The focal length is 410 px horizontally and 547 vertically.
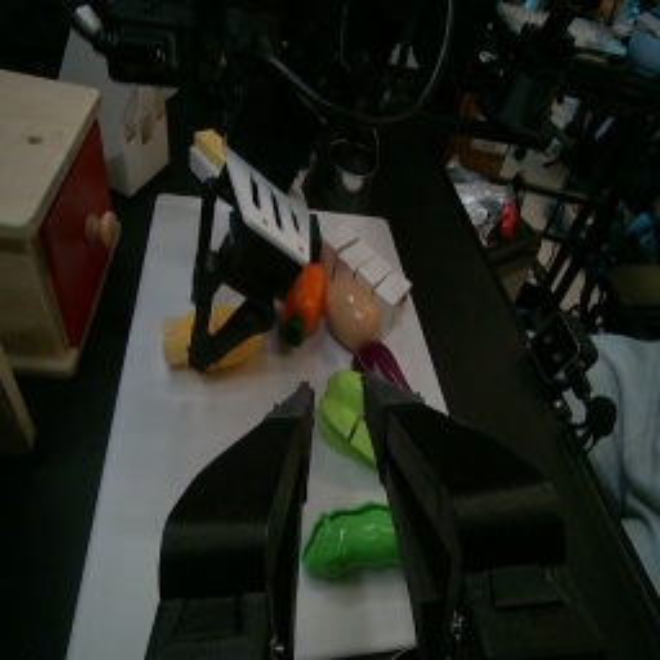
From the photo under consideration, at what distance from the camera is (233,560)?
69mm

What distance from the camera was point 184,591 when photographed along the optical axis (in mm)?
68

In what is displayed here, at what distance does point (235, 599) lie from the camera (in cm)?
6.9

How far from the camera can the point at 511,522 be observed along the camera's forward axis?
7.1cm

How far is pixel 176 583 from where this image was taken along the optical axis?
0.225 ft

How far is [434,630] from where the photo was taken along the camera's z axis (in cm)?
9.8

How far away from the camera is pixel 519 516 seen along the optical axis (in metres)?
0.072
